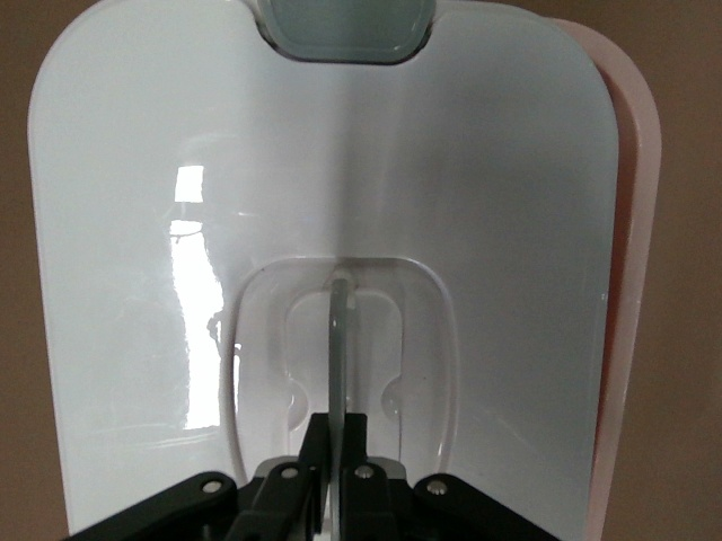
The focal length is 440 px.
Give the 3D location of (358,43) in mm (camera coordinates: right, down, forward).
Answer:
(-3, -94, 176)

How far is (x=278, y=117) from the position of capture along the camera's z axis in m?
0.182

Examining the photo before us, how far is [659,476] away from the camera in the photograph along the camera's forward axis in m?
0.326

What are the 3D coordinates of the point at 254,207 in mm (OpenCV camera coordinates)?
(-48, -29, 190)

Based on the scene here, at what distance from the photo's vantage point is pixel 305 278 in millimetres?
198

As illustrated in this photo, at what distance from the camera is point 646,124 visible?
207mm

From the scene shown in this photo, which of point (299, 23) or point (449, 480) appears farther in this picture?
point (299, 23)

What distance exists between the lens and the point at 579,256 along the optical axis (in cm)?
20.4

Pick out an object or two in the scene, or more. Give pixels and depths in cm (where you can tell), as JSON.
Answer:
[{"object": "thin clear handle", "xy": [341, 327]}, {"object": "pinkish tub", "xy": [634, 225], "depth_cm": 21.7}]

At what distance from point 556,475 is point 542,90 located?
0.189 metres

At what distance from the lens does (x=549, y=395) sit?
0.217 meters

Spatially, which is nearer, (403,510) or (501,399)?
(403,510)

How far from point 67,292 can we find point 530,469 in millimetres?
236

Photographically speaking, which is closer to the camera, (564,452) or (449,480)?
(449,480)

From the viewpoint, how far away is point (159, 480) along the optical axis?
20.6 centimetres

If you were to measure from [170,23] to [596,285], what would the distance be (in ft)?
0.713

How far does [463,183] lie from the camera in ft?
0.635

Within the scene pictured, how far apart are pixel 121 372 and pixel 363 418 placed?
118 mm
